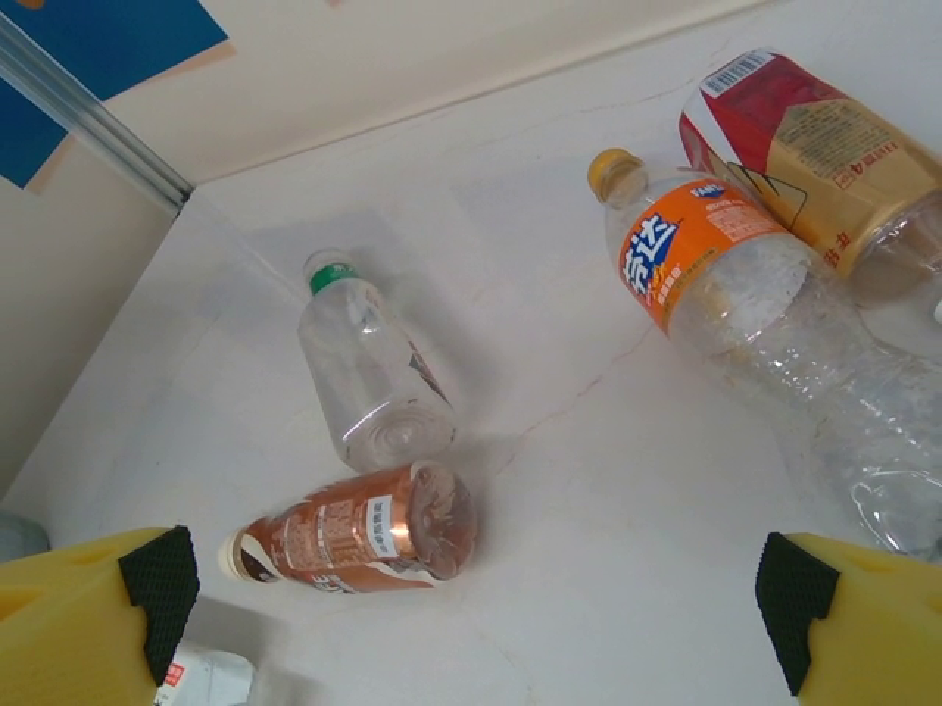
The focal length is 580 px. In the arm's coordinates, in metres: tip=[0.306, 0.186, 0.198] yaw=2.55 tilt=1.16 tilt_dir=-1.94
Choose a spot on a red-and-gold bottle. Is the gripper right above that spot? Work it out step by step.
Red-and-gold bottle: at (802, 147)
Where the gripper would land: (687, 687)
Gap right in the picture ≈ 0.104 m
Gap up in the picture ≈ 0.198 m
Picture right, in the arm's axes = (cos(yaw), sin(yaw)) = (cos(2.55), sin(2.55)) = (-0.830, 0.558)
Picture up, in the arm's axes = (-sin(yaw), cos(yaw)) = (-0.558, -0.830)
Move = gap right · picture right + gap up · picture up = 0.104 · (-0.830, 0.558) + 0.198 · (-0.558, -0.830) = (-0.197, -0.106) m
New position = tip + move = (0.306, 0.186) + (-0.197, -0.106) = (0.109, 0.080) m
Length of the move = √((-0.197)² + (-0.106)²) = 0.224 m
Lined up (within 0.02 m)? 0.224 ≥ 0.02, so no
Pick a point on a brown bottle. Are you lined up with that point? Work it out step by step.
Brown bottle: at (353, 533)
Where the gripper would land: (687, 687)
Gap right in the picture ≈ -0.125 m
Gap up in the picture ≈ 0.062 m
Picture right, in the arm's axes = (cos(yaw), sin(yaw)) = (cos(2.55), sin(2.55)) = (-0.830, 0.558)
Picture up, in the arm's axes = (-sin(yaw), cos(yaw)) = (-0.558, -0.830)
Move = gap right · picture right + gap up · picture up = -0.125 · (-0.830, 0.558) + 0.062 · (-0.558, -0.830) = (0.069, -0.121) m
New position = tip + move = (0.306, 0.186) + (0.069, -0.121) = (0.375, 0.065) m
Length of the move = √(0.069² + (-0.121)²) = 0.139 m
Lined up (within 0.02 m)? 0.139 ≥ 0.02, so no
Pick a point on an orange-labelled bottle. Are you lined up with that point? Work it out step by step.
Orange-labelled bottle: at (766, 316)
Where the gripper would land: (687, 687)
Gap right in the picture ≈ 0.066 m
Gap up in the picture ≈ 0.115 m
Picture right, in the arm's axes = (cos(yaw), sin(yaw)) = (cos(2.55), sin(2.55)) = (-0.830, 0.558)
Picture up, in the arm's axes = (-sin(yaw), cos(yaw)) = (-0.558, -0.830)
Move = gap right · picture right + gap up · picture up = 0.066 · (-0.830, 0.558) + 0.115 · (-0.558, -0.830) = (-0.119, -0.059) m
New position = tip + move = (0.306, 0.186) + (-0.119, -0.059) = (0.187, 0.127) m
Length of the move = √((-0.119)² + (-0.059)²) = 0.133 m
Lined up (within 0.02 m)? 0.133 ≥ 0.02, so no
